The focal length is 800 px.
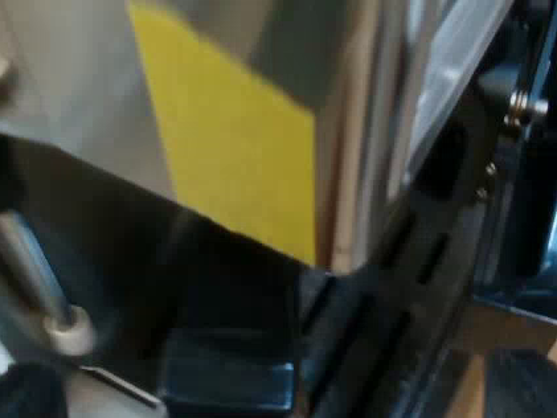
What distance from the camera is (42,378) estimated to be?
0.108 m

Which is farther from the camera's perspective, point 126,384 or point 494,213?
point 126,384

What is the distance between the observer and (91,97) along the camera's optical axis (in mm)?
123

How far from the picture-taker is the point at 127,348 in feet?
0.990

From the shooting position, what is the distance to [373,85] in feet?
0.313

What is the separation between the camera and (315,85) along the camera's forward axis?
0.311 ft

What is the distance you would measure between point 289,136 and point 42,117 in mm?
53

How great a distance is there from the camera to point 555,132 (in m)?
0.214

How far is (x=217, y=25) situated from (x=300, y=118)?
15mm

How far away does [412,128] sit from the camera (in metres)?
0.113

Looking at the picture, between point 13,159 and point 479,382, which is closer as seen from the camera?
point 13,159

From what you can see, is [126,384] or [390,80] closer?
[390,80]

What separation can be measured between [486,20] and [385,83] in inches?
1.65

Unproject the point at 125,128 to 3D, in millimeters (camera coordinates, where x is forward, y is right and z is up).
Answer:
(125, -24, 13)

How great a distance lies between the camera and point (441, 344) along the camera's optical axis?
0.302 meters

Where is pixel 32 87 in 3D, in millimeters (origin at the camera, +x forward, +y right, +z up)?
(130, -40, 20)

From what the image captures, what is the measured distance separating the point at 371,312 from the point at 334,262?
0.626ft

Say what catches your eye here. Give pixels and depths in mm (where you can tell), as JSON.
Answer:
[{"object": "handle", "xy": [225, 375]}, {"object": "espresso machine", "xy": [82, 37], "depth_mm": 112}]
